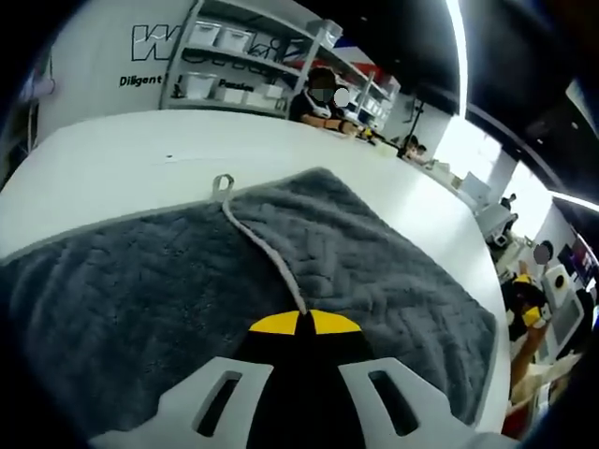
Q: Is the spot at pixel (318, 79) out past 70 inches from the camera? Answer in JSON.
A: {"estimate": false}
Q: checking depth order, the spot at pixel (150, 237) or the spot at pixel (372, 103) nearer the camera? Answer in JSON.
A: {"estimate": "spot at pixel (150, 237)"}
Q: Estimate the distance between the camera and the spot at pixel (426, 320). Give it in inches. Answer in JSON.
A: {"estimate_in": 5.2}
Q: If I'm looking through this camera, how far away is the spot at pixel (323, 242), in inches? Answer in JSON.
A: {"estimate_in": 6.9}
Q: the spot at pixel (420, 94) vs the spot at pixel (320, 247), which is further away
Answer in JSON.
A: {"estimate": "spot at pixel (420, 94)"}
